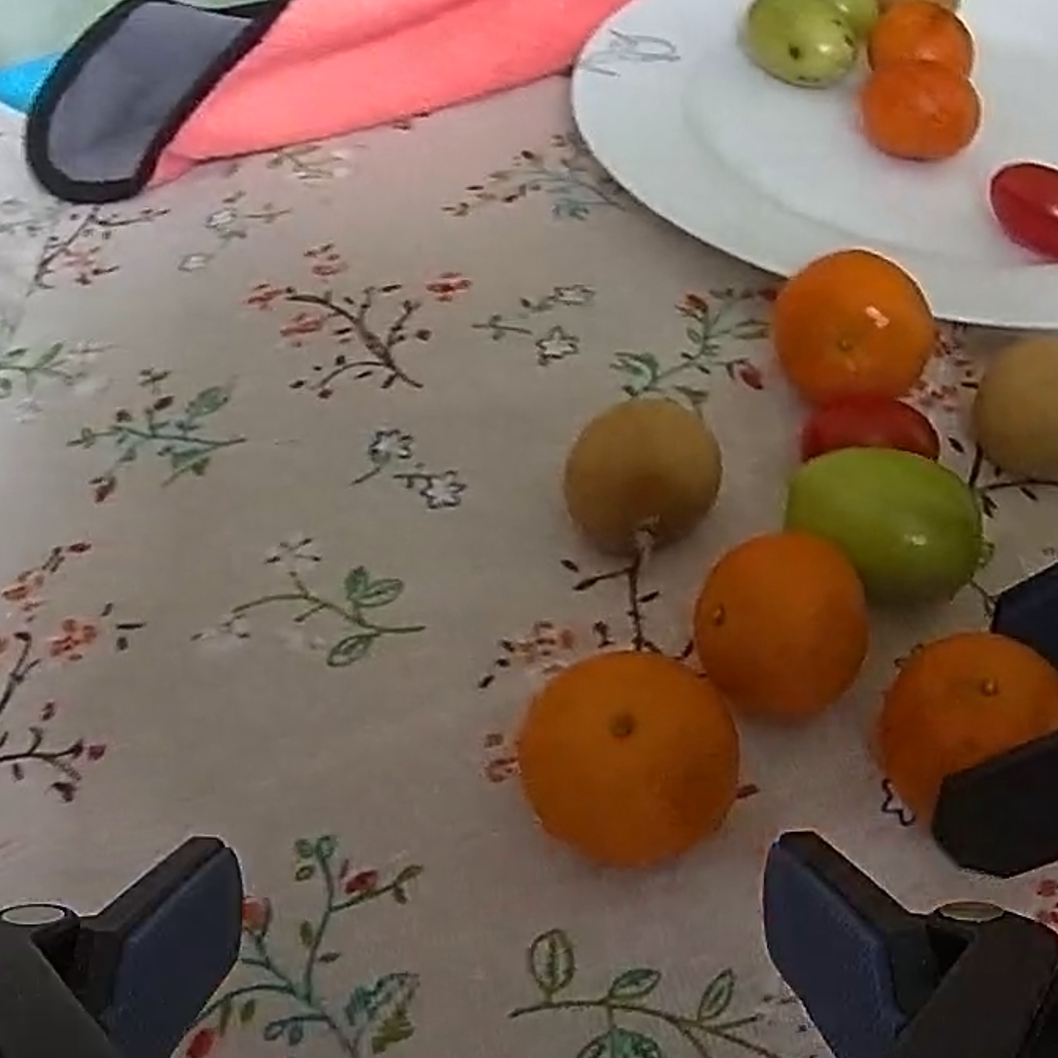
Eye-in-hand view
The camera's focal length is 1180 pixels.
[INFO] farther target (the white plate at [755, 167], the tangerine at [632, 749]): The white plate
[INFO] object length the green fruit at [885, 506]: 34 mm
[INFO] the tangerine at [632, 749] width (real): 33 mm
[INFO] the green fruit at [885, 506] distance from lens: 193 mm
